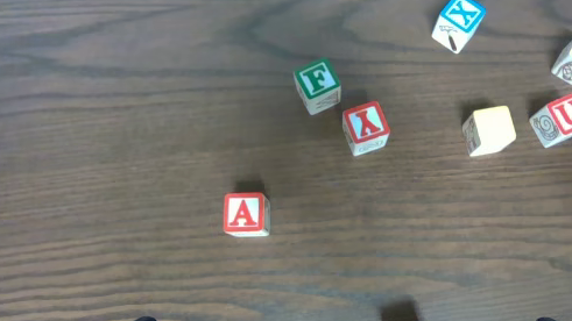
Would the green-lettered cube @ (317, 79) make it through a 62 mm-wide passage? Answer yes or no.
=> Yes.
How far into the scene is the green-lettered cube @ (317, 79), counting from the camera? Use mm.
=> 310
